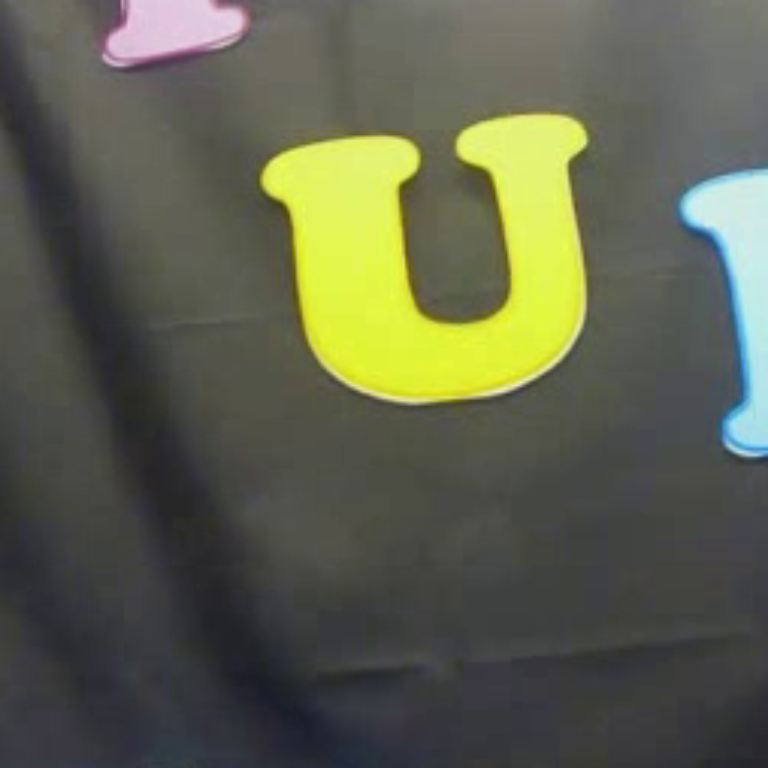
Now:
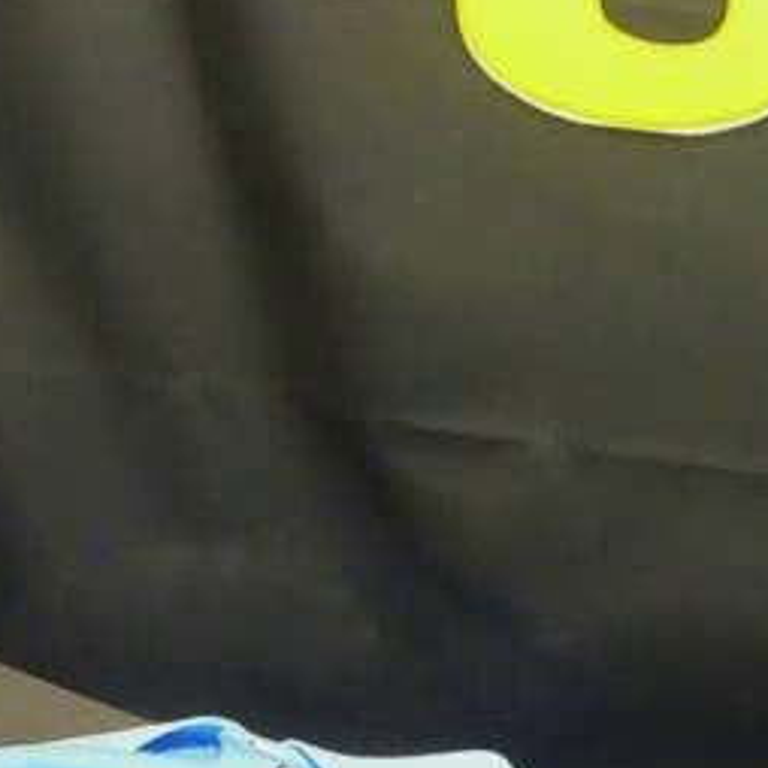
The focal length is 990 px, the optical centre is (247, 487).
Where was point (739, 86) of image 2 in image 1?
[531, 343]
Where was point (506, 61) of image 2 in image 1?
[349, 364]
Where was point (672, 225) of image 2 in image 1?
[502, 468]
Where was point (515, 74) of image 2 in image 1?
[358, 373]
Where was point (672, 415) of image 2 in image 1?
[540, 620]
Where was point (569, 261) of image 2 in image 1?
[427, 514]
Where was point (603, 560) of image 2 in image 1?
[516, 752]
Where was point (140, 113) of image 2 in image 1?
[64, 446]
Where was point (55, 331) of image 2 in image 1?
[18, 635]
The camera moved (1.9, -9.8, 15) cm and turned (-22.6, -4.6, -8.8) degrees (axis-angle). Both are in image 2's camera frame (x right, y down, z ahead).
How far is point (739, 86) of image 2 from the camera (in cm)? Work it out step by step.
In image 1: (531, 343)
Lens distortion: too large to triangulate
Estimated depth ≈ 62.3 cm
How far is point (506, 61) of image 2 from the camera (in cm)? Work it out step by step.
In image 1: (349, 364)
Lens distortion: too large to triangulate
Estimated depth ≈ 69.3 cm
